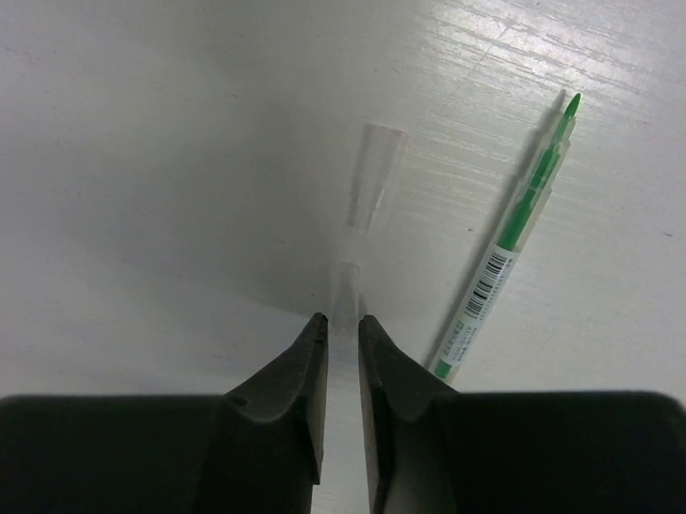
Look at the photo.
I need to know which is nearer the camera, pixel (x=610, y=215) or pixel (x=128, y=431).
pixel (x=128, y=431)

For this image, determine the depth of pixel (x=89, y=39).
4.4 inches

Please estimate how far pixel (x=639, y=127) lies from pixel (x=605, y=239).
1.4 inches

